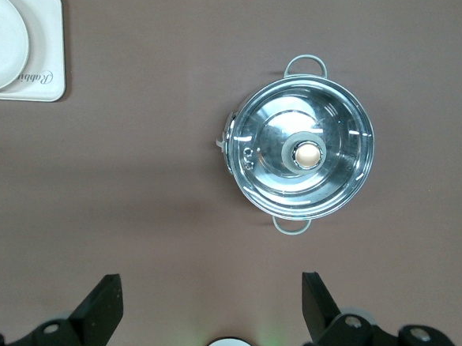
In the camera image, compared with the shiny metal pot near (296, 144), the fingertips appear lower.
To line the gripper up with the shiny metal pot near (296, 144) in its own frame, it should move 11.1 centimetres to the right and 5.9 centimetres up.
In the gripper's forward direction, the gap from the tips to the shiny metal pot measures 30.7 centimetres.
